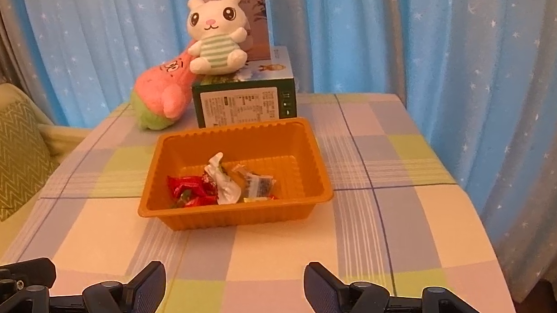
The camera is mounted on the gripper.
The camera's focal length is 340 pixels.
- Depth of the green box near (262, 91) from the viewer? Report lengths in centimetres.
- Maybe 64.1 centimetres.
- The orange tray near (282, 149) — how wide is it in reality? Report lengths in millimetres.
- It measures about 274 millimetres.
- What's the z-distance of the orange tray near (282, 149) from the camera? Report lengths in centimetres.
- Estimated at 61.8 centimetres.
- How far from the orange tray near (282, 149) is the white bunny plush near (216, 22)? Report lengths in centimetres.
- They're about 28.0 centimetres apart.
